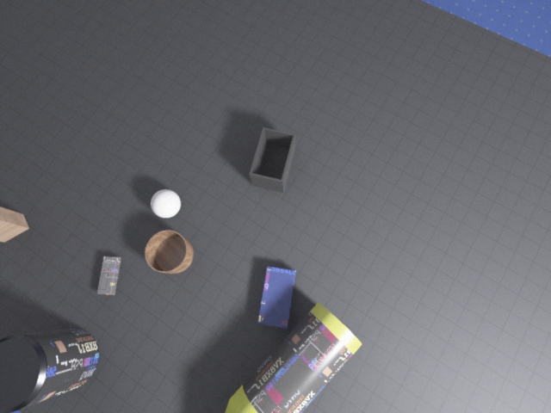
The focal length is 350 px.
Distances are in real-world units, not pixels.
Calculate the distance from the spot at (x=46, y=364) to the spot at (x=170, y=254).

Approximately 18 cm

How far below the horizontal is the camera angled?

Approximately 74 degrees

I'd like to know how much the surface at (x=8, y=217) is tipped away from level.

Approximately 90 degrees

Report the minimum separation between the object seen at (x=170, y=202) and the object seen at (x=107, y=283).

Approximately 8 cm

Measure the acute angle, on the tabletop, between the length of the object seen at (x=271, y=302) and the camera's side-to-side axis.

Approximately 81 degrees

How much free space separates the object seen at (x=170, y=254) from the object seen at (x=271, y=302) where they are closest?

Approximately 10 cm

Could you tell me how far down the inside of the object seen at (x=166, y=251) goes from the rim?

Approximately 3 cm

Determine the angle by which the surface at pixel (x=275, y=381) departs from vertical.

Approximately 68 degrees

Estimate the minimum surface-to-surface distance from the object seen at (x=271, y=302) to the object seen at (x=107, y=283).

Approximately 20 cm

